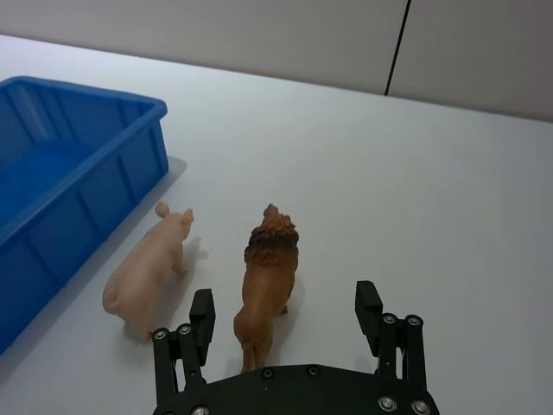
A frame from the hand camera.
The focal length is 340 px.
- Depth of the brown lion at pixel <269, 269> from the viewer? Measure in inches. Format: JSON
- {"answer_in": 7.8}
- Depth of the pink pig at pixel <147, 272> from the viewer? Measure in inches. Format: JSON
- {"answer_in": 8.2}
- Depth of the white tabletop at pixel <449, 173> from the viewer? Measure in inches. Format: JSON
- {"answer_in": 13.8}
